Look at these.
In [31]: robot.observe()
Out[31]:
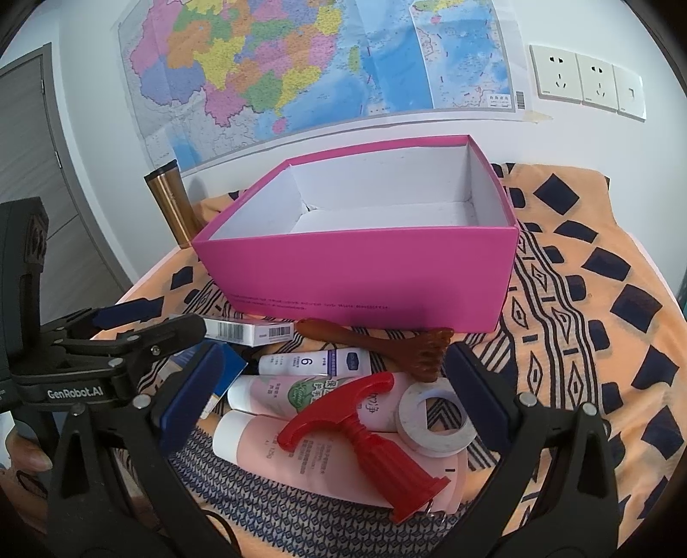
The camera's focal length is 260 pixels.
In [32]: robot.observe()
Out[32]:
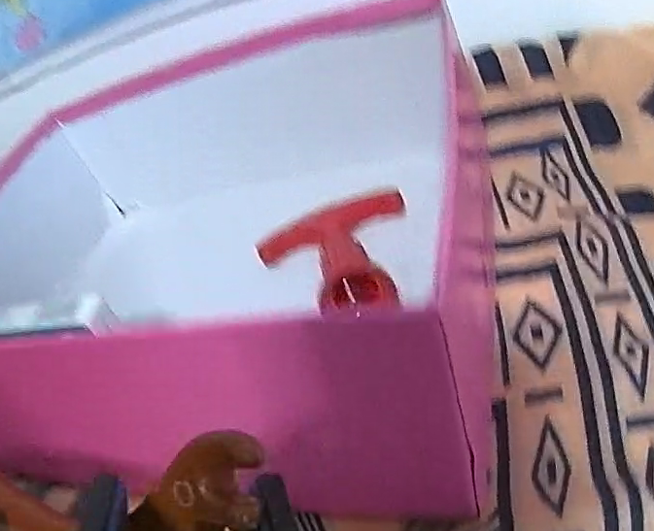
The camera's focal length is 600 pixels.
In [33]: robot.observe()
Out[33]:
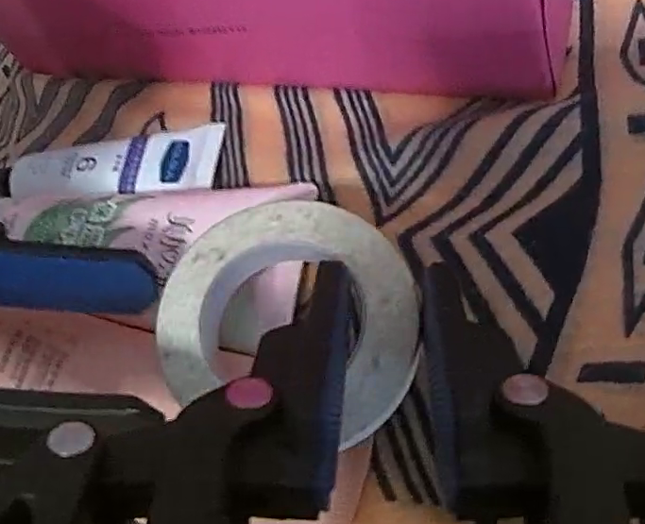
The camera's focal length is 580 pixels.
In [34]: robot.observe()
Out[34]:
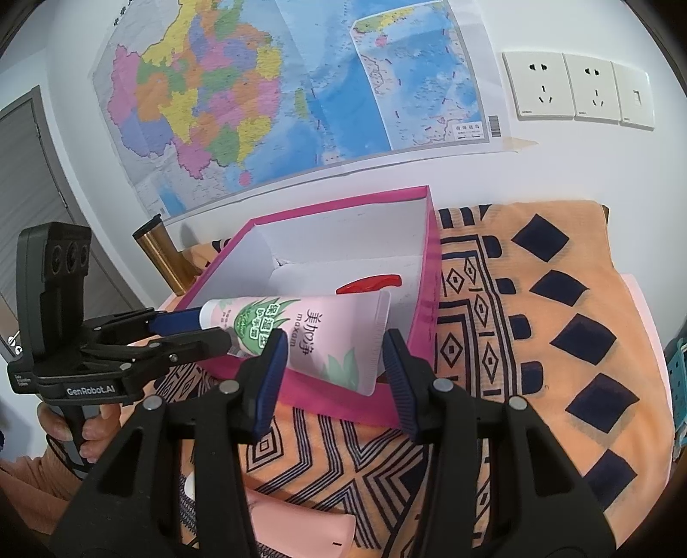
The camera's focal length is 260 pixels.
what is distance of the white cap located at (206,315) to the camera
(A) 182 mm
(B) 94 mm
(A)
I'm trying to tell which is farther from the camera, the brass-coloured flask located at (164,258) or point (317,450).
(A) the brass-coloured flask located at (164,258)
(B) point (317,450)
(A)
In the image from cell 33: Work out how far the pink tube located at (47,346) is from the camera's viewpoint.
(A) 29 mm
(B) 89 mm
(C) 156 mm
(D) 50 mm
(C)
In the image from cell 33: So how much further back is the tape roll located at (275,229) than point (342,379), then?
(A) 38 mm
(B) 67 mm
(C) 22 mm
(A)
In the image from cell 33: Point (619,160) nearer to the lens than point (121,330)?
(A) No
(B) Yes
(B)
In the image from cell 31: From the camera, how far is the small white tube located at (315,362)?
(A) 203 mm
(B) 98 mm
(A)
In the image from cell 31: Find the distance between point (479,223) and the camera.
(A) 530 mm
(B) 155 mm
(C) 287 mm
(C)
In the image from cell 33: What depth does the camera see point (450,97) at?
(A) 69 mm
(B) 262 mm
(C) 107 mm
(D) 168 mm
(D)
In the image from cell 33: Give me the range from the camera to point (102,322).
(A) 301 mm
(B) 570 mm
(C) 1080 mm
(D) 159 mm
(D)
